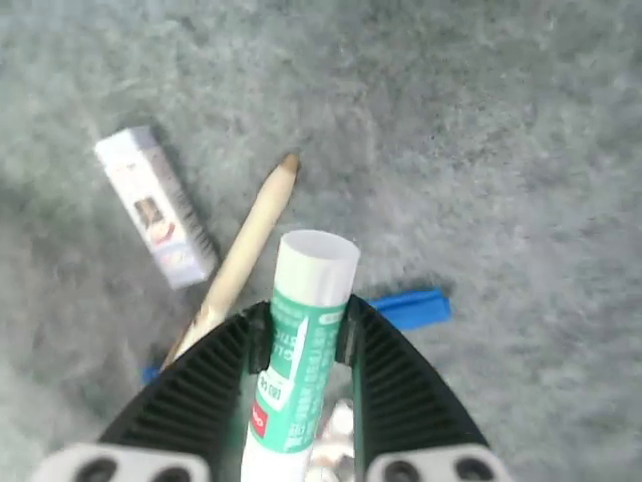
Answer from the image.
**Question:** how wide would u say the small white eraser box is
(Unit: mm) Digits only.
**Answer:** 21

**Question:** From where the camera stands, is the wooden pencil or the green-and-white glue stick closer?
**Answer:** green-and-white glue stick

**Question:** From end to end, how long is the small white eraser box (mm)? Digits only.
**Answer:** 61

**Question:** Say the depth of the small white eraser box. (Unit: mm) Digits only.
**Answer:** 170

